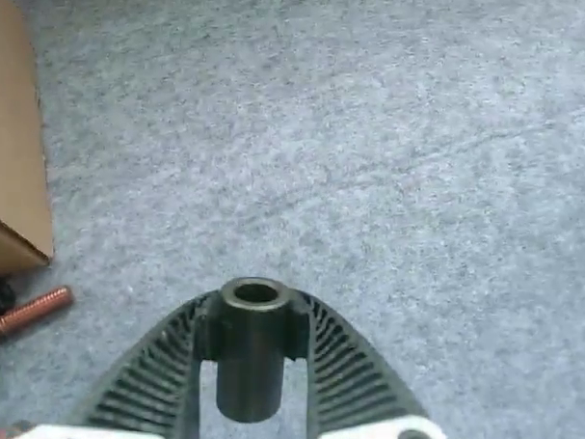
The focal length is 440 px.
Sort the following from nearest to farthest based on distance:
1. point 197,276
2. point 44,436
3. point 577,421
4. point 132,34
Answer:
point 44,436 → point 577,421 → point 197,276 → point 132,34

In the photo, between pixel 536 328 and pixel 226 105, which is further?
pixel 226 105

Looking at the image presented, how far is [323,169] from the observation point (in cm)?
22.3

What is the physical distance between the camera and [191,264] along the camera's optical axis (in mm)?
203

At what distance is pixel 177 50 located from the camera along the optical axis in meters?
0.27

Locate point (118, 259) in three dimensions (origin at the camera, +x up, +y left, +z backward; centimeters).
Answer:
(-1.9, 8.2, -20.7)

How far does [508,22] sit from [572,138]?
90mm

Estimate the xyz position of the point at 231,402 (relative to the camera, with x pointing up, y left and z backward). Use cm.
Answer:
(-4.8, 1.6, -11.7)

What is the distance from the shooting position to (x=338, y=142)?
23.0cm

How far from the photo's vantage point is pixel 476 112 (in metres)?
0.23

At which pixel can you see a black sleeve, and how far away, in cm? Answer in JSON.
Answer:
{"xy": [251, 347], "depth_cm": 11.1}

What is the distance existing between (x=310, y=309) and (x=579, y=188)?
0.535 ft

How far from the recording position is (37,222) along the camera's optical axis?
20.5 centimetres

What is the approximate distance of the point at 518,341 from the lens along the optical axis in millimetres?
175

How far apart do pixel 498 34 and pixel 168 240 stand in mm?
224

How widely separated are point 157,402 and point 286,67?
0.22 m

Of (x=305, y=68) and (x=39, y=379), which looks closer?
(x=39, y=379)

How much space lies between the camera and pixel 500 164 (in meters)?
0.22
